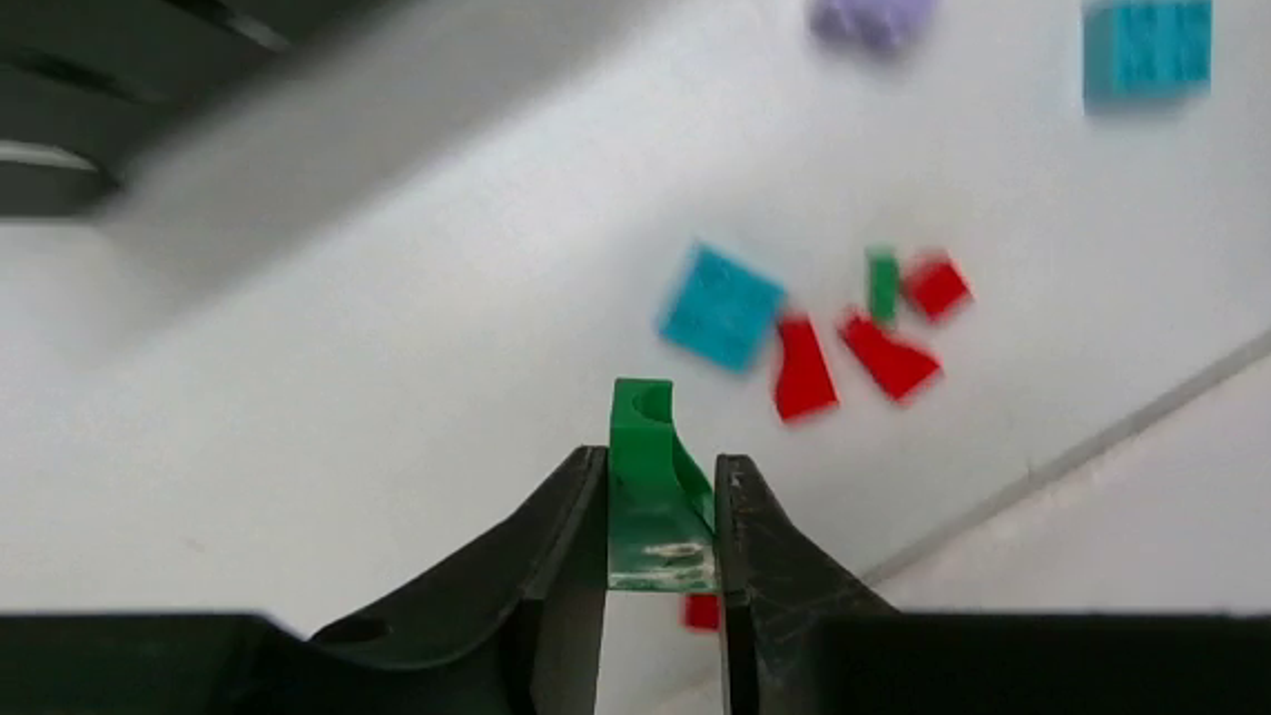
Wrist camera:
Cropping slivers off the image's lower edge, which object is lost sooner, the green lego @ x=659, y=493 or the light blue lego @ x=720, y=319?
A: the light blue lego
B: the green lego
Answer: B
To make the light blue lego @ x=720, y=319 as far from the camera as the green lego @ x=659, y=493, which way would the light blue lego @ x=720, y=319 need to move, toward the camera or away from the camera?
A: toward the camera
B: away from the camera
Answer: A
